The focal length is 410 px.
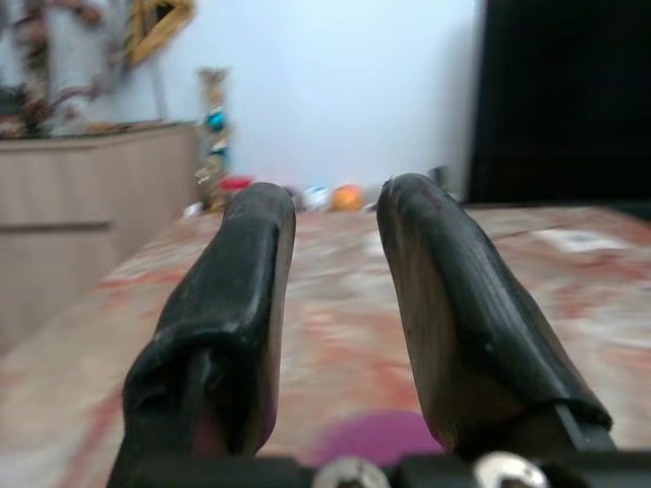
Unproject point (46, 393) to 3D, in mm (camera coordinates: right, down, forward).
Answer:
(-229, 125, 336)

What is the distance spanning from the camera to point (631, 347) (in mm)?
374

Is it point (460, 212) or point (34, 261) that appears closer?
point (460, 212)

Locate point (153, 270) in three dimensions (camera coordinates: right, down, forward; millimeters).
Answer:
(-244, 42, 583)

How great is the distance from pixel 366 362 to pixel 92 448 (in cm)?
21.6

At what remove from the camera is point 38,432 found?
0.296 meters

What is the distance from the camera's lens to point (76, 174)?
809 millimetres

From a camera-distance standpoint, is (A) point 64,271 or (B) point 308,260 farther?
(A) point 64,271

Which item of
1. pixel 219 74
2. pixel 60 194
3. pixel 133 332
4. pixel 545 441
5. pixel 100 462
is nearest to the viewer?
pixel 545 441

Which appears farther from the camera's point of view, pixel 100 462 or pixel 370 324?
pixel 370 324

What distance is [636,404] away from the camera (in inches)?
11.99

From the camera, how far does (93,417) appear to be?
0.308 metres

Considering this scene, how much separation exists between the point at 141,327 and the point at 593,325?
46.3cm

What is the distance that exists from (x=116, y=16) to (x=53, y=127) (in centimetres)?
37.2

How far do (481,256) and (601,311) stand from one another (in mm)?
466

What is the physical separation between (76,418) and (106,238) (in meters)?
0.626

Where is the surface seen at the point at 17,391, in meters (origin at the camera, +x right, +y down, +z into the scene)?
(-0.254, 0.125, 0.340)

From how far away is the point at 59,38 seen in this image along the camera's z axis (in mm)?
999

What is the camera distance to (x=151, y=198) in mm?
995

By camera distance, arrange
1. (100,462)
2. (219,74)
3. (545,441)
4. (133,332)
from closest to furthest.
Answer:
1. (545,441)
2. (100,462)
3. (133,332)
4. (219,74)

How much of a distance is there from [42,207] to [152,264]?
409mm

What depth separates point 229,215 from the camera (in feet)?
0.269

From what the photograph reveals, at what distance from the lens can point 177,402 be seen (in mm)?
66
